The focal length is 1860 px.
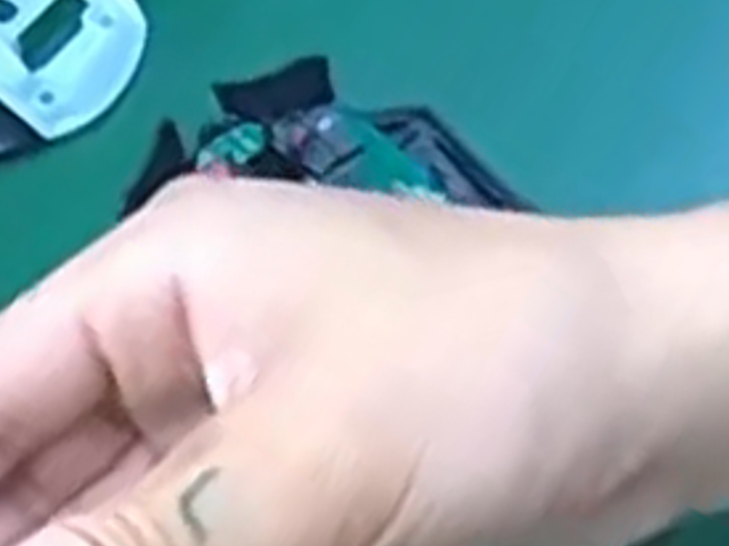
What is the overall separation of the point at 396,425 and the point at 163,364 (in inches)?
1.85

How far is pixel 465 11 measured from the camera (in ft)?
1.40

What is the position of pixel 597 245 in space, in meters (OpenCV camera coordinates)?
(0.034, -0.004, 0.277)

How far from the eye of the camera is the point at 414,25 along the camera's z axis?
0.43 metres

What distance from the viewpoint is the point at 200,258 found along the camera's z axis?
0.894ft

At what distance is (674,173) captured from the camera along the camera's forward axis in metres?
0.40

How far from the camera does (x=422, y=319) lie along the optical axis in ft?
0.85

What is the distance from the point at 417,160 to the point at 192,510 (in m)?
0.16

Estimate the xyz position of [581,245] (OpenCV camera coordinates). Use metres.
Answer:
(0.031, -0.004, 0.275)

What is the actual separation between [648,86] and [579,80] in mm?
15

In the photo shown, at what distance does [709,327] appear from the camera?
27.1 centimetres

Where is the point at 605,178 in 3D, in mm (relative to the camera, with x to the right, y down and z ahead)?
(51, -20, 402)

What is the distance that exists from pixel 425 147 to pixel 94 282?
0.13 m

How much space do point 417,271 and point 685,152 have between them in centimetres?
15.4

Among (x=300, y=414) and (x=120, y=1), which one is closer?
(x=300, y=414)

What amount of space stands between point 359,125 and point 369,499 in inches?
5.99

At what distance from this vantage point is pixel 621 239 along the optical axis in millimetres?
280

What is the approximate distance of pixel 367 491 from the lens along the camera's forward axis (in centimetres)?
24.8

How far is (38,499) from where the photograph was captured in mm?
301
